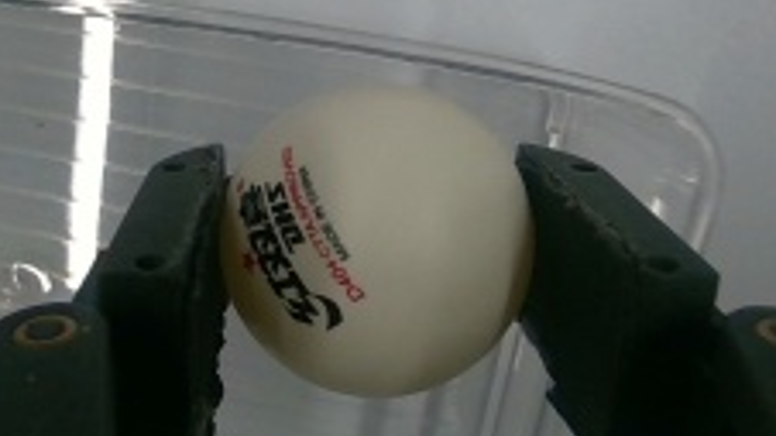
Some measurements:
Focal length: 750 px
Question: Planning a pinch grasp: is the white ball narrower than the 0.7 inches finger gap? Return a boolean.
Answer: false

Question: how far away is the white ball from the camera in this shot
Report lengths in inches. Round it.
Answer: 3

